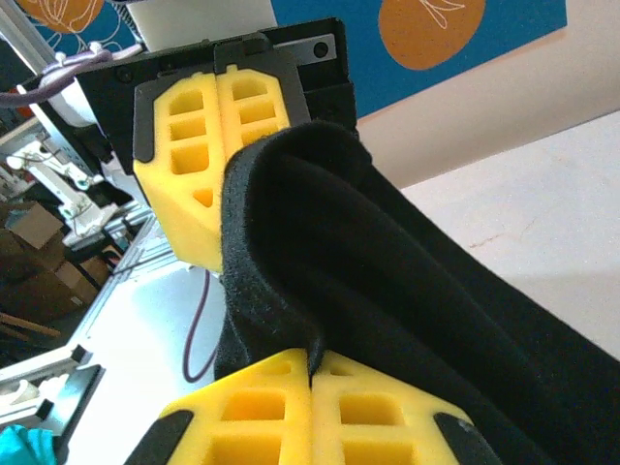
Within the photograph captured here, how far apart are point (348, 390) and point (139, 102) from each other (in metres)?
0.103

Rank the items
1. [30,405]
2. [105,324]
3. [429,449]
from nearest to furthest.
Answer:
[429,449] → [30,405] → [105,324]

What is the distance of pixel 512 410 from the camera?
0.084m

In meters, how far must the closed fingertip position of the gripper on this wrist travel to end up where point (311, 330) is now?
0.021

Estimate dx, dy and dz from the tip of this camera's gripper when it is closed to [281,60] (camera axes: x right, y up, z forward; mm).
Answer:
(-10, 89, 29)

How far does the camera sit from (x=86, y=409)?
2.031 ft

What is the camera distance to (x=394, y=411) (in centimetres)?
6.8

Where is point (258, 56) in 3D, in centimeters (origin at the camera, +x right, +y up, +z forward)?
(-1.6, 5.8, 12.5)

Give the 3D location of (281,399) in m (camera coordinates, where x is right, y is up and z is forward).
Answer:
(-0.005, -0.031, 0.070)

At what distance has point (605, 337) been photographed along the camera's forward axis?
13.80 inches

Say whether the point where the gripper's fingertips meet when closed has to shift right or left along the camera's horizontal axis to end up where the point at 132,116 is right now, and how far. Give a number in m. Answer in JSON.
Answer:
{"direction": "left", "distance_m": 0.067}

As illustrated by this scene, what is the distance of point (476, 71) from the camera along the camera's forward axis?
2.075 feet

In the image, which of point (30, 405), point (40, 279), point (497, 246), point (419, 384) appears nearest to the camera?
point (419, 384)

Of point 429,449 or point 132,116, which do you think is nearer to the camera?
point 429,449

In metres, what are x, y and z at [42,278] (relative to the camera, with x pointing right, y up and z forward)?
(-1.992, -0.344, 2.823)

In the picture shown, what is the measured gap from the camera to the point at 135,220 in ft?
3.985

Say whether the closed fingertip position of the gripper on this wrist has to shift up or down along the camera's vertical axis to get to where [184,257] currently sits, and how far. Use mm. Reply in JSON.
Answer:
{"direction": "up", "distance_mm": 27}

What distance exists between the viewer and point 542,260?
444 millimetres

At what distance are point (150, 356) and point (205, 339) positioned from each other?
11.6 cm

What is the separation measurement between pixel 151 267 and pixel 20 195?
107.05 inches

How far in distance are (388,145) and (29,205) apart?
3.119 metres

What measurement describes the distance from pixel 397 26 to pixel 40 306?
341.3cm

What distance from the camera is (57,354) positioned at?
0.757m

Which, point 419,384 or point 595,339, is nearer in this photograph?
point 419,384

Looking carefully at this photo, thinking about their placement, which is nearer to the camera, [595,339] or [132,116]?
[132,116]

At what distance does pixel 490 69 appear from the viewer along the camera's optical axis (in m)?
0.630
